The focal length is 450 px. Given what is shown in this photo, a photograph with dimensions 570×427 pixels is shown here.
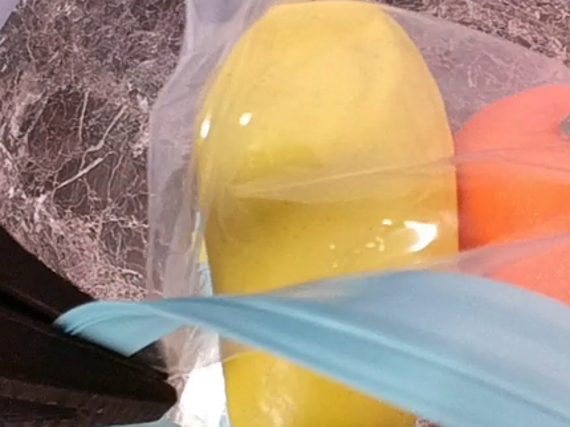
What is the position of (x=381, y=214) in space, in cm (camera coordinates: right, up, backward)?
(1.9, 0.0, -8.7)

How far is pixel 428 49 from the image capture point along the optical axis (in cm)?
18.6

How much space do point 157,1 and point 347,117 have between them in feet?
0.789

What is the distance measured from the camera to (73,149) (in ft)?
0.885

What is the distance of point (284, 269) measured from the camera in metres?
0.086

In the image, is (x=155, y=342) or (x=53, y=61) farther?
(x=53, y=61)

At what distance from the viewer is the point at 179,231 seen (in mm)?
218

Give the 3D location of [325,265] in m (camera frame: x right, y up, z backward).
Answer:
(0.008, -0.010, -0.085)

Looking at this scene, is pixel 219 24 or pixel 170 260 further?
pixel 219 24

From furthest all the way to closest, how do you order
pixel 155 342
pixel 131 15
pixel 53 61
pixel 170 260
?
pixel 53 61
pixel 131 15
pixel 170 260
pixel 155 342

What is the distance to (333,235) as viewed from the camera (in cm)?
8.6

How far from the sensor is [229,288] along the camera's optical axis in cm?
8.9

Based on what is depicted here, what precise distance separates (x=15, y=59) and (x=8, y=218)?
0.154m

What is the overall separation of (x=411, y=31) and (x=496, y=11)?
0.137 feet

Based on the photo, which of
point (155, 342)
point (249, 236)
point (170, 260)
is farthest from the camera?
point (170, 260)

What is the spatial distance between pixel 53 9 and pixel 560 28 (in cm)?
37.4

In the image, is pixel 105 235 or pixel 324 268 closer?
pixel 324 268

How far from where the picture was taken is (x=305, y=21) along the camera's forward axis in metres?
0.101

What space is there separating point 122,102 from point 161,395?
22.6cm

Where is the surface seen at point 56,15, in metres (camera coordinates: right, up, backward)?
(-0.195, 0.166, -0.327)

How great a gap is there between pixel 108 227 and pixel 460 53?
201 millimetres

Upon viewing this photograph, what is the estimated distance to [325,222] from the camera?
0.284 feet

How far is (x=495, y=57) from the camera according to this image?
17.5 cm
